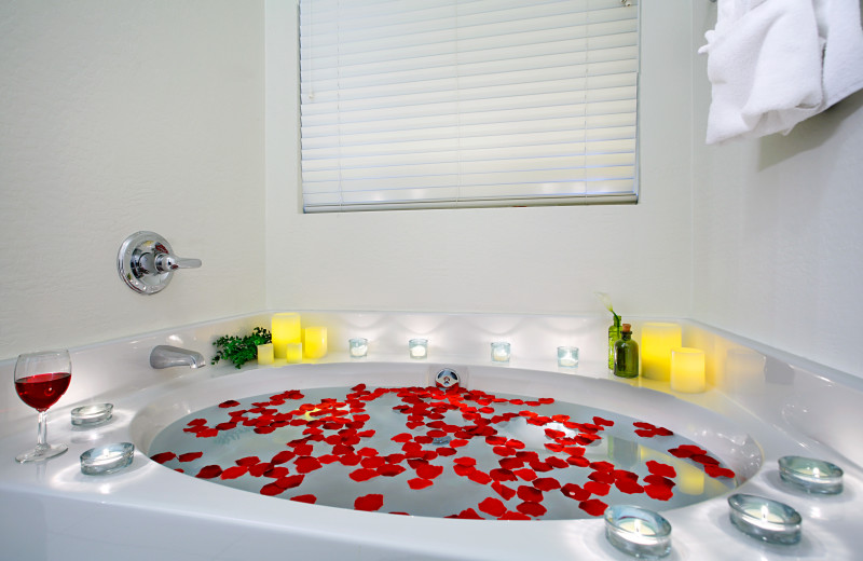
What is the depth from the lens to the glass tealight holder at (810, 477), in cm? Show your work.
Opposite edges: (778, 470), (843, 480)
Actual size across the line of sight ≈ 10.2 cm
Size in the image = √((843 − 778)² + (480 − 470)²) = 66 px
Focal length ≈ 440 px
Distance = focal length × actual size / size in the image = 440 × 10.2 / 66 = 68.0 cm
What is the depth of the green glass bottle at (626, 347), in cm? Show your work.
Opposite edges: (627, 323), (625, 378)
Actual size across the line of sight ≈ 18.8 cm
Size in the image = √((627 − 625)² + (378 − 323)²) = 55 px
Distance = focal length × actual size / size in the image = 440 × 18.8 / 55 = 150.4 cm
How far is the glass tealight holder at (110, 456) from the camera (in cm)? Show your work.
Opposite edges: (80, 463), (134, 455)
Actual size across the line of sight ≈ 9.8 cm
Size in the image = √((134 − 80)² + (463 − 455)²) = 55 px
Distance = focal length × actual size / size in the image = 440 × 9.8 / 55 = 78.4 cm
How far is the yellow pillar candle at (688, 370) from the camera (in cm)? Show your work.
Opposite edges: (688, 347), (688, 393)
Actual size across the line of sight ≈ 13.9 cm
Size in the image = 393 − 347 = 46 px
Distance = focal length × actual size / size in the image = 440 × 13.9 / 46 = 133.0 cm
